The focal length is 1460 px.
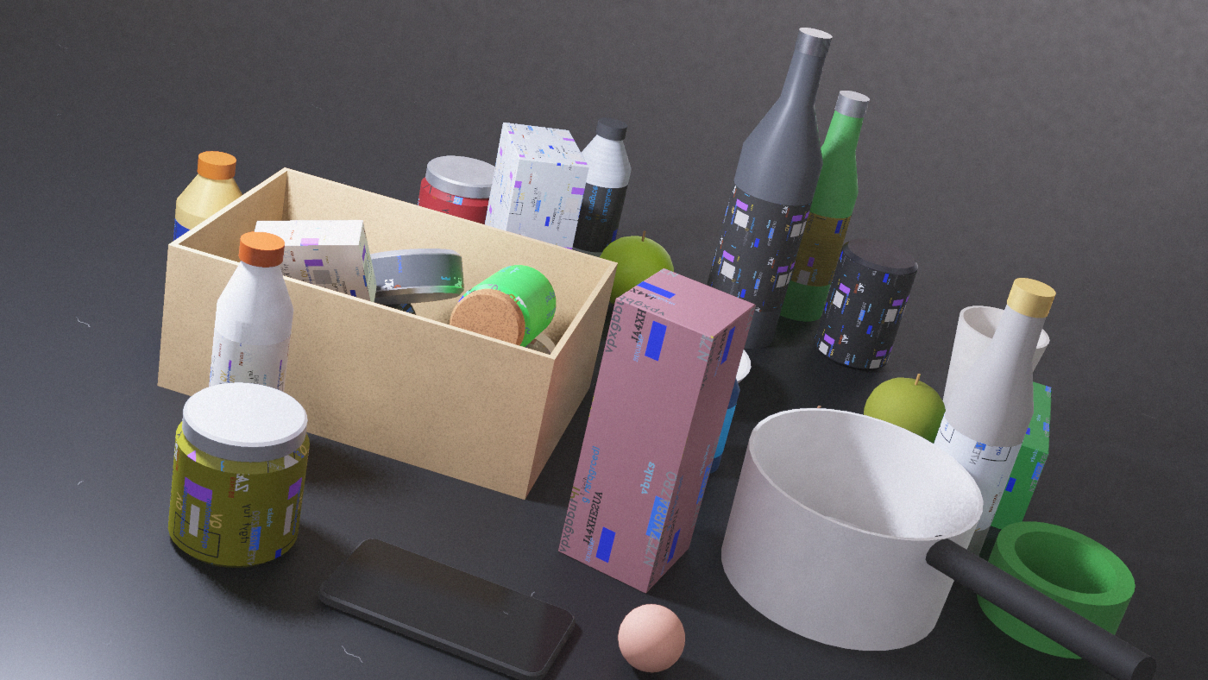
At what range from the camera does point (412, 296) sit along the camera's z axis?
3.806ft

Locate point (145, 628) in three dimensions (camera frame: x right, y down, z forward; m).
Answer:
(-0.276, 0.174, 0.881)

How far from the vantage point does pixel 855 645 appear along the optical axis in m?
1.01

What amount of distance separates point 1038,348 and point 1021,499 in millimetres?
177

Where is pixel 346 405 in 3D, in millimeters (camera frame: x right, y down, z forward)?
(-193, 49, 1095)

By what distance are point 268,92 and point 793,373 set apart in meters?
0.78

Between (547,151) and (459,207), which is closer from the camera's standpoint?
(547,151)

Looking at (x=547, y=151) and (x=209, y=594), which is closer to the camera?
(x=209, y=594)

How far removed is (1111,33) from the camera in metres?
3.25

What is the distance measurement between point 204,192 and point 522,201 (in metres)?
0.26

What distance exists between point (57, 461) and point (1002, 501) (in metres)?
0.72

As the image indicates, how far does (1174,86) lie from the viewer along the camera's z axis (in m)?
2.88

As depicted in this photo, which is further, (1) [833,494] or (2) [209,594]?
(1) [833,494]

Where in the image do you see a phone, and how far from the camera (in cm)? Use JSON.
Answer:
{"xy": [449, 609], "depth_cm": 94.3}

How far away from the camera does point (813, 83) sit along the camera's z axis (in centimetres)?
131.2

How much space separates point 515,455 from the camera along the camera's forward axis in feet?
3.54

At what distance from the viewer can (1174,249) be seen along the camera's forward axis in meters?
1.95

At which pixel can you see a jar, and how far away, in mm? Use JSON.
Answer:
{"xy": [238, 475], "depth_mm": 911}

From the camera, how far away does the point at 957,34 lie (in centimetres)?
289.4
